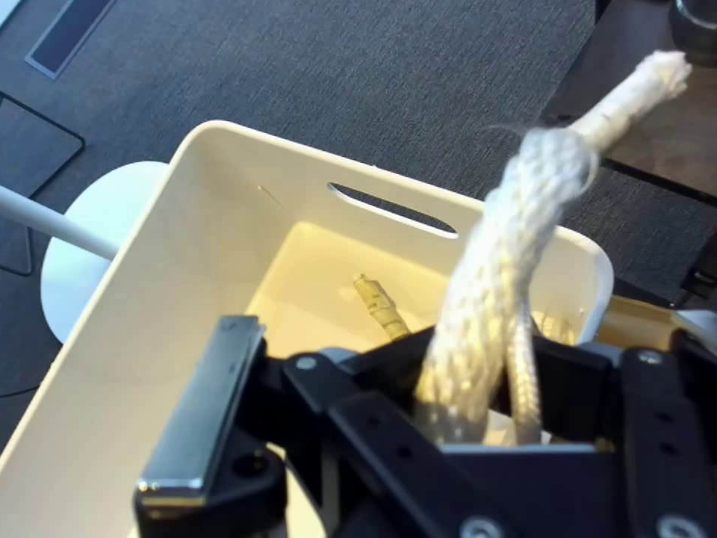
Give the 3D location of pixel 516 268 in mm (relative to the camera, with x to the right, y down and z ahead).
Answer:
(39, 0, 135)

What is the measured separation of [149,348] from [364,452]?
1.238 ft

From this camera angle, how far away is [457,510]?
0.072m

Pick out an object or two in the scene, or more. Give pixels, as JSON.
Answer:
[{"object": "thick white rope", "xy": [496, 261]}]

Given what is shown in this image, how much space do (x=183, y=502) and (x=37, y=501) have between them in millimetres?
397

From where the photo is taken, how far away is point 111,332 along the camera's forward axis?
0.391 metres

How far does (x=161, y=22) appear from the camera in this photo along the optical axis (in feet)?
5.966

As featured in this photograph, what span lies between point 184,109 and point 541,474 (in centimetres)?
174.2

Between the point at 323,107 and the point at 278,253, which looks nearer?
the point at 278,253

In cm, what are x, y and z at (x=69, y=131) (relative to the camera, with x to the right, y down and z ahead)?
(-95.6, -45.6, 180.4)

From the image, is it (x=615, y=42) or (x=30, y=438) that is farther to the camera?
(x=615, y=42)

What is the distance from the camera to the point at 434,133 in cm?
134.6

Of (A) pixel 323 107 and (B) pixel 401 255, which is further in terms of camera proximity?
(A) pixel 323 107

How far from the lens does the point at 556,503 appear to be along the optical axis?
0.273 feet

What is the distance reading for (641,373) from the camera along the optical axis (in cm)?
11.0

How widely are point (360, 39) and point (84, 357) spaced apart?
1.333 meters

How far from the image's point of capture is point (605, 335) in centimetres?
40.2

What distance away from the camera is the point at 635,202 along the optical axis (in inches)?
44.63
